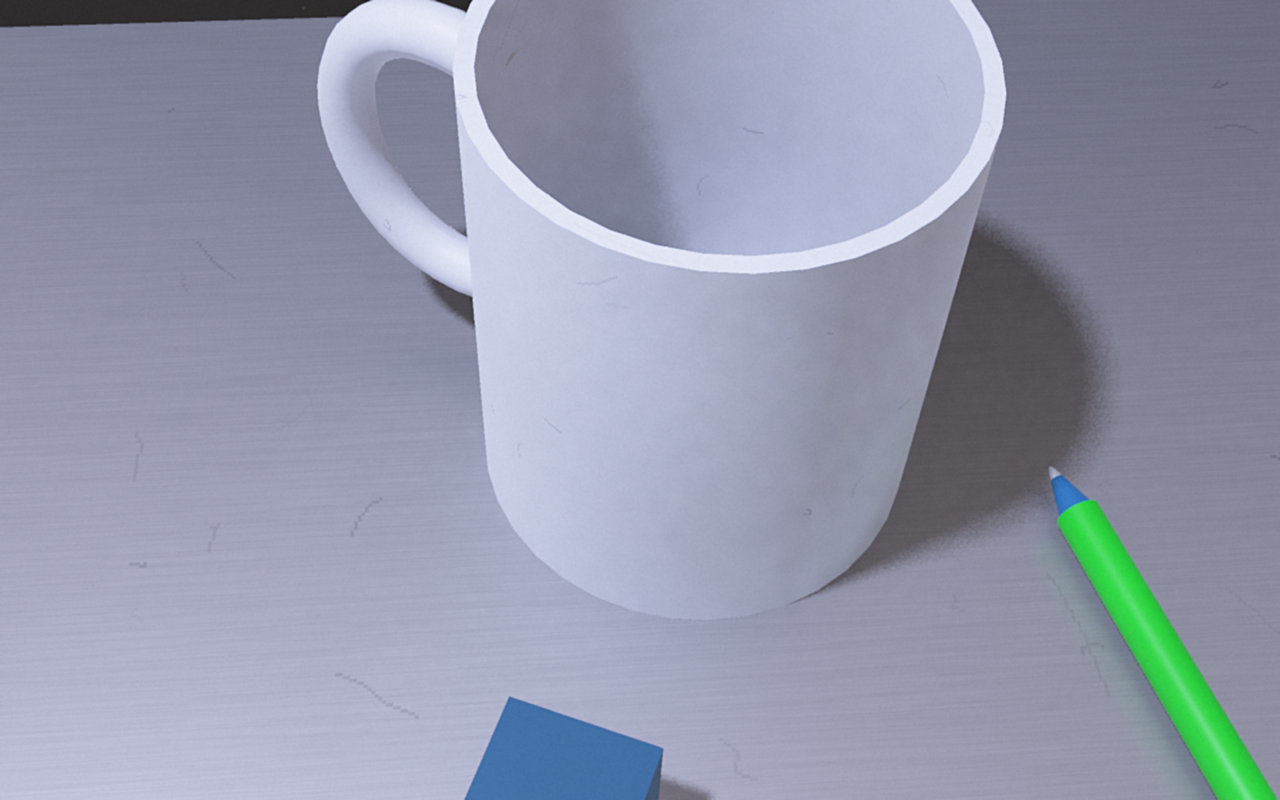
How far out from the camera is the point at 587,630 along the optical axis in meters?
0.286

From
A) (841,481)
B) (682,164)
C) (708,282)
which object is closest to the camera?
(708,282)

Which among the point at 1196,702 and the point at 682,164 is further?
the point at 682,164

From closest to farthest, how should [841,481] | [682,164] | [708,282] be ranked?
[708,282], [841,481], [682,164]

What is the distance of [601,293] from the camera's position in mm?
222

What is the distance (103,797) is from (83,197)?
0.137 metres

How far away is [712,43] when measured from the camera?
281 mm

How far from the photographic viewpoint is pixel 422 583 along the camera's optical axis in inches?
11.46

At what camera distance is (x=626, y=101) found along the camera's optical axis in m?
0.288

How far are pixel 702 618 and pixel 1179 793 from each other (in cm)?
8.6

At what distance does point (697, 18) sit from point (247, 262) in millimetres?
114

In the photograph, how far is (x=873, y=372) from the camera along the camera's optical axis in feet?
0.790

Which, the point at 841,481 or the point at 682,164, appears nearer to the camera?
the point at 841,481

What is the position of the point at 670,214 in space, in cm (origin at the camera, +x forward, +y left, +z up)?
(31.5, -0.6, 3.6)

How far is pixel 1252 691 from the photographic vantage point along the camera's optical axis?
0.283m

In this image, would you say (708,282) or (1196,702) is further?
(1196,702)

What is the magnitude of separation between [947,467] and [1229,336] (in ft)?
0.230

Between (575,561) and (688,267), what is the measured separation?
0.088 m

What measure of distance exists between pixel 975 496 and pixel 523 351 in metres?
0.103

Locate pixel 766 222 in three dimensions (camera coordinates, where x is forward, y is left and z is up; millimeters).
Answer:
(314, -25, 34)

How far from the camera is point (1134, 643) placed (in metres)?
0.282

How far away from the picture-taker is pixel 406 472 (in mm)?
305

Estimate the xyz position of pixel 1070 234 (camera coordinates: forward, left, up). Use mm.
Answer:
(346, -92, 35)
